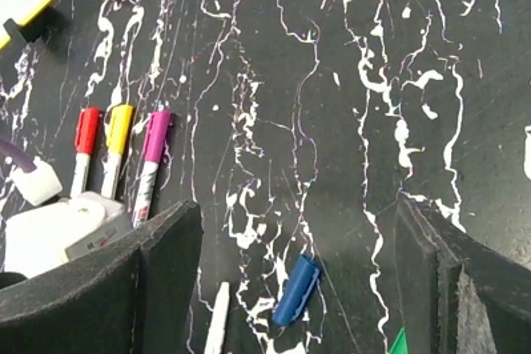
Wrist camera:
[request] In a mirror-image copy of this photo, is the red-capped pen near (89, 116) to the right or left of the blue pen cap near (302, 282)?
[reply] Right
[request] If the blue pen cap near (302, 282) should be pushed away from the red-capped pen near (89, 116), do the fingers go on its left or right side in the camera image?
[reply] Left
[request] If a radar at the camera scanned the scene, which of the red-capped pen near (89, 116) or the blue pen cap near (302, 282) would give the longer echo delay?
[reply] The red-capped pen
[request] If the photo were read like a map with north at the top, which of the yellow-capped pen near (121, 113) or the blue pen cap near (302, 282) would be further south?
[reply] The blue pen cap
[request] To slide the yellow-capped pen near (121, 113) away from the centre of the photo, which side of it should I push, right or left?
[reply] Right
